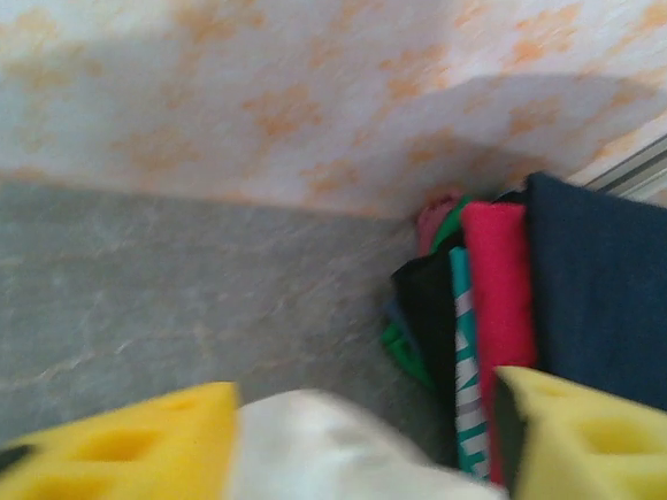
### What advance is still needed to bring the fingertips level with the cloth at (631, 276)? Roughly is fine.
Around 7 inches

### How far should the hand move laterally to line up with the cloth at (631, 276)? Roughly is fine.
7 inches right

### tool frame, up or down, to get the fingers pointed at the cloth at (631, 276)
Down

